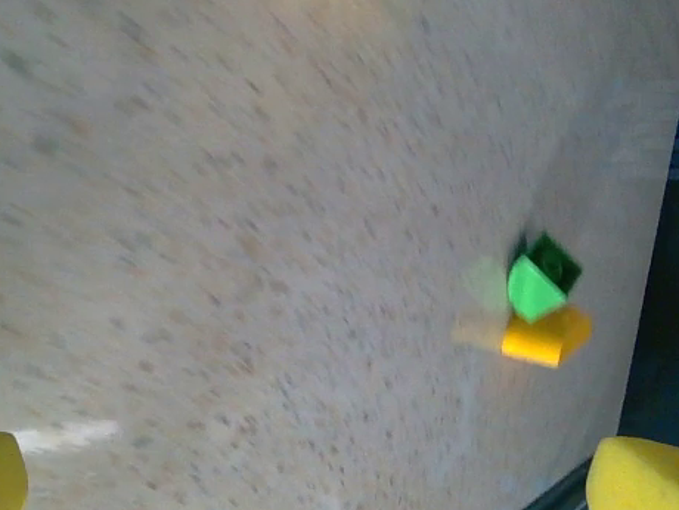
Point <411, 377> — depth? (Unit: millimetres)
Depth: 255 mm.
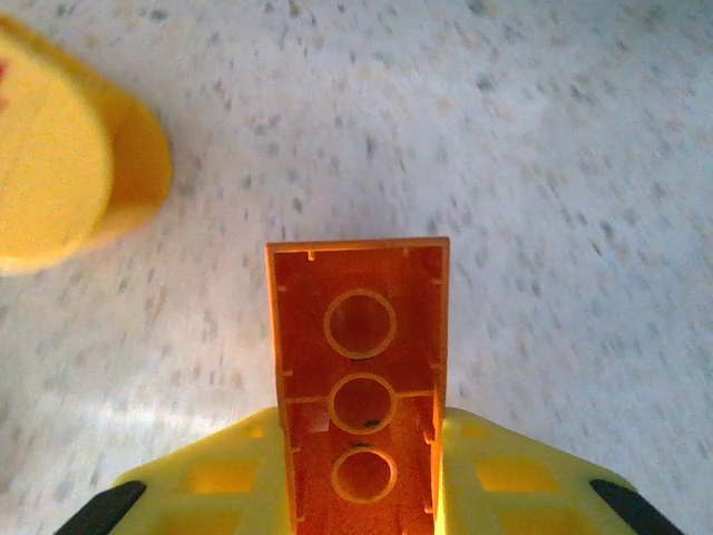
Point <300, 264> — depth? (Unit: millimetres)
Depth: 82 mm.
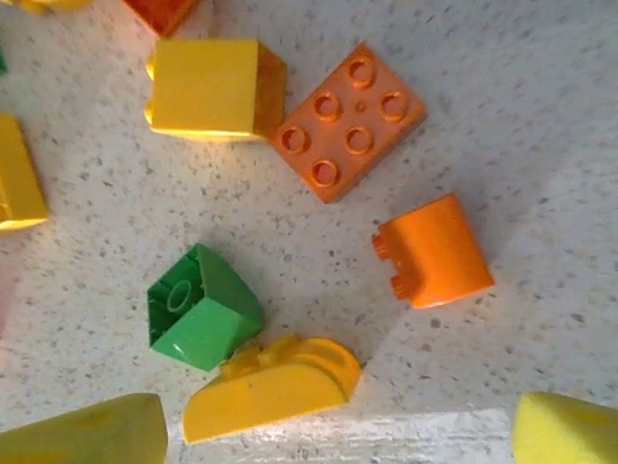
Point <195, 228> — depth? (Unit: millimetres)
Depth: 212 mm.
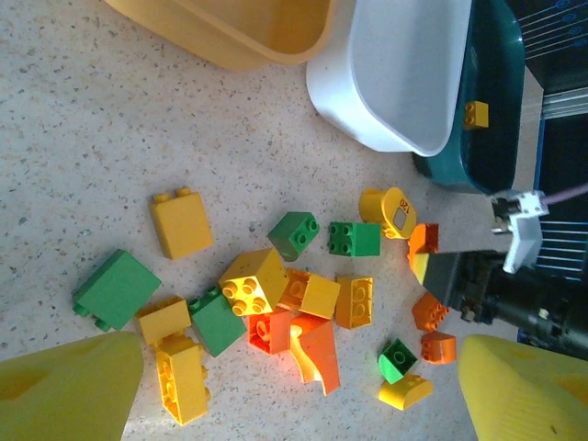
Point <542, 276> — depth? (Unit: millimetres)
Depth: 319 mm.
